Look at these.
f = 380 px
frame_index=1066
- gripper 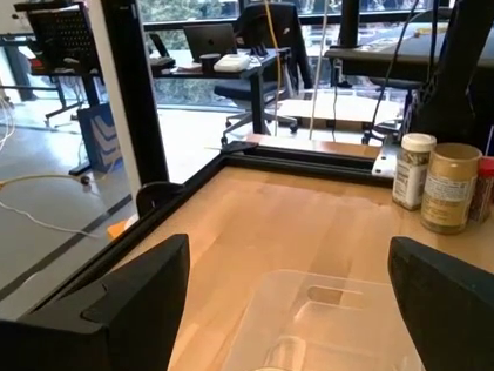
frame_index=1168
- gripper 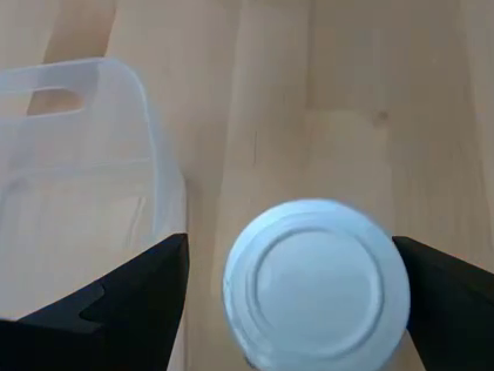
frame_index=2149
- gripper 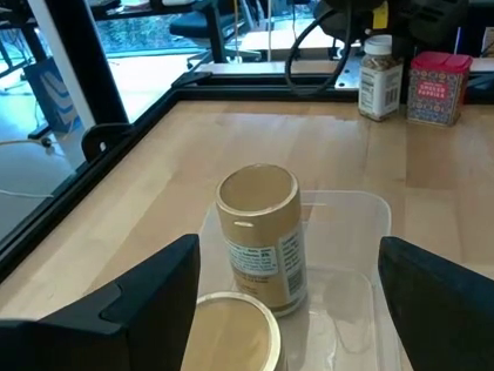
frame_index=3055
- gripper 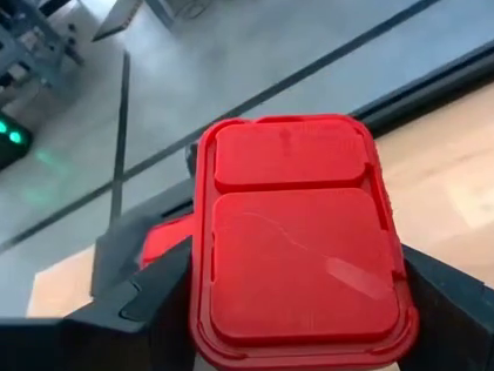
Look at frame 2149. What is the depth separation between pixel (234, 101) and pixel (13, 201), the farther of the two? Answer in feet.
Around 5.1 ft deeper.
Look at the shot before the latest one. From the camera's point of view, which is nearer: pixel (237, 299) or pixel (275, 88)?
Pixel (237, 299), it seems.
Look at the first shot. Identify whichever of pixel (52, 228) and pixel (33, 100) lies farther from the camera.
Pixel (33, 100) lies farther out.
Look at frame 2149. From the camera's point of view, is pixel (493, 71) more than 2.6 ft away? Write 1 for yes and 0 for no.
0
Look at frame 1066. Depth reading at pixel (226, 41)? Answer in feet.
Depth: 7.7 ft.
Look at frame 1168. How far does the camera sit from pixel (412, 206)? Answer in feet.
The depth is 0.6 ft.
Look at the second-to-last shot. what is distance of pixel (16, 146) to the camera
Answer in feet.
About 9.2 ft.
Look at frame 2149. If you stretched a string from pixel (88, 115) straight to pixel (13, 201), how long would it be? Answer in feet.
Estimated: 3.9 ft.
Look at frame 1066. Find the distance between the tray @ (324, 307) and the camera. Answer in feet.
Roughly 1.4 ft from the viewpoint.
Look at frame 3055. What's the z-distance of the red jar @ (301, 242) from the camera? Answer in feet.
It's 0.3 ft away.
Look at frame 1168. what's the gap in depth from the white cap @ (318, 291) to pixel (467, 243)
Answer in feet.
The gap is 0.3 ft.
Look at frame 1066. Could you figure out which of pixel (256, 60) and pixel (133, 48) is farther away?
Pixel (256, 60) is more distant.
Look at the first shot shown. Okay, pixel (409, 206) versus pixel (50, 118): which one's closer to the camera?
Pixel (409, 206) is in front.
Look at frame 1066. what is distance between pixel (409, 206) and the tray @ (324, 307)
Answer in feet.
Estimated: 0.8 ft.
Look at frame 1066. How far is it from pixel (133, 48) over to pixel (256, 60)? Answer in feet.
About 3.4 ft apart.
